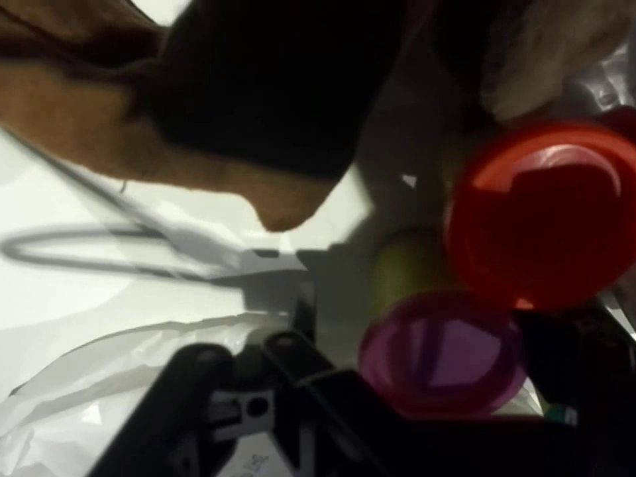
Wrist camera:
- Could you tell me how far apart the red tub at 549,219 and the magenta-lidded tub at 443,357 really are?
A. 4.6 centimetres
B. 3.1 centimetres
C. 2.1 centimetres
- A
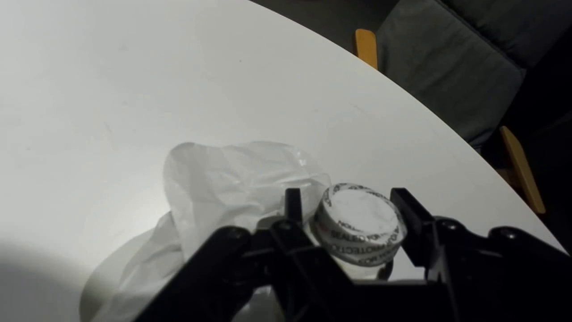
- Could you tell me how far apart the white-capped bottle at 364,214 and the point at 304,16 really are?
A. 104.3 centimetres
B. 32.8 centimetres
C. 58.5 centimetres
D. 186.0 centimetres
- D
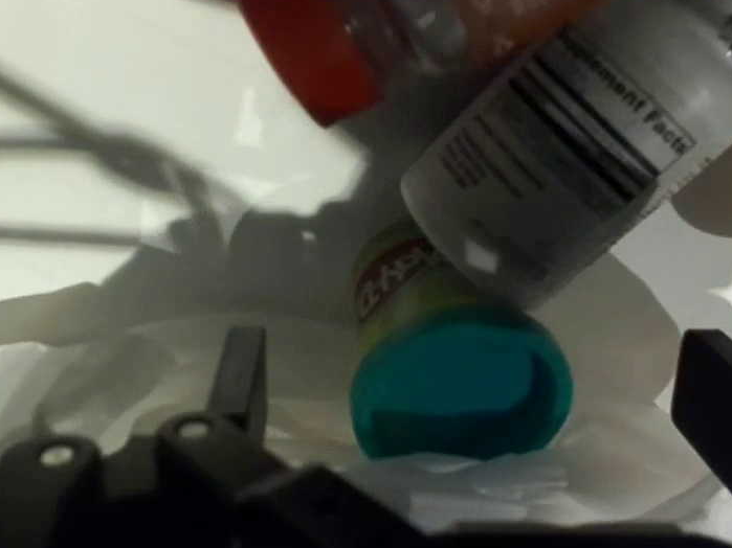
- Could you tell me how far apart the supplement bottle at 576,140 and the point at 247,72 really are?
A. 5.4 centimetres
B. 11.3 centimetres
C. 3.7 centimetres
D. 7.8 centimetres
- D
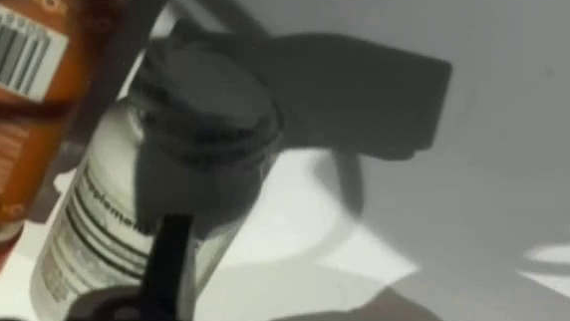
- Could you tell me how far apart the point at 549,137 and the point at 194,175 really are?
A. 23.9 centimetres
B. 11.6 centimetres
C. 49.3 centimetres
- B
